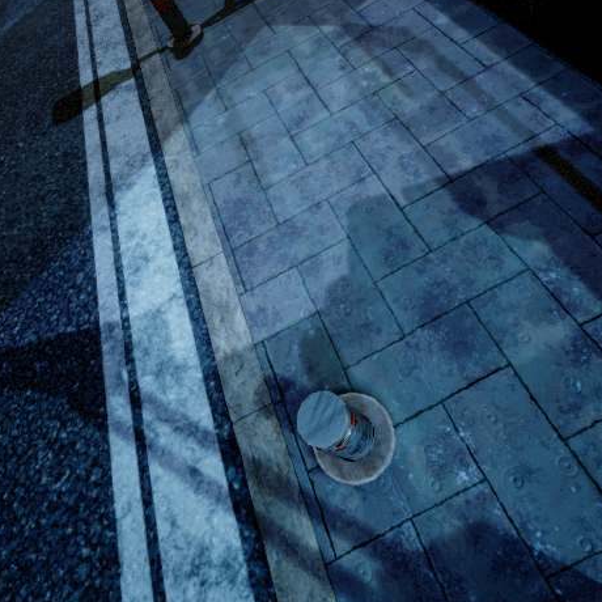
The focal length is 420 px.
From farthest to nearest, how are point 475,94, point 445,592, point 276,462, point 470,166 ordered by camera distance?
point 475,94, point 470,166, point 276,462, point 445,592

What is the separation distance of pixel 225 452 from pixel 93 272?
2028mm

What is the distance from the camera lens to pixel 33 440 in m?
3.15

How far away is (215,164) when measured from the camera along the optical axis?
3758 millimetres

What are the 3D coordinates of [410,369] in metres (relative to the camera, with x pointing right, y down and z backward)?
(0.63, 0.38, -2.41)

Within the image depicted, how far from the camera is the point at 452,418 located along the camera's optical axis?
224 cm

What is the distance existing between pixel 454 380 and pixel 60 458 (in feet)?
8.48

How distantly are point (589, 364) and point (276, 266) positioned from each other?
199cm

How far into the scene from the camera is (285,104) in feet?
12.4

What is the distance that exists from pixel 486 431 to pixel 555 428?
32cm

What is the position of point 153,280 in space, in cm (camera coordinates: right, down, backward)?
(-115, -18, -341)

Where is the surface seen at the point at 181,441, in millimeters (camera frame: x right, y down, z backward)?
(-725, 847, -2746)

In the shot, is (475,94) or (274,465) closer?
(274,465)

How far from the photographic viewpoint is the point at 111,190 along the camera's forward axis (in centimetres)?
411

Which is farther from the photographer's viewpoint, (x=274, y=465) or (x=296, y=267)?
(x=296, y=267)

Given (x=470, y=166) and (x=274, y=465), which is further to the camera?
(x=470, y=166)

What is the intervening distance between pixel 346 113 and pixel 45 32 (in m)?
6.02

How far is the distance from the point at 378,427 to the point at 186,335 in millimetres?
1538

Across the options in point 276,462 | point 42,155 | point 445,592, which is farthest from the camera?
point 42,155

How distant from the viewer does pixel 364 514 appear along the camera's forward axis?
2.22m

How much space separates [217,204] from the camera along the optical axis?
11.6 feet

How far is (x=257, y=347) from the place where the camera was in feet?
9.27

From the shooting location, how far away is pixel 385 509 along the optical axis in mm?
2189
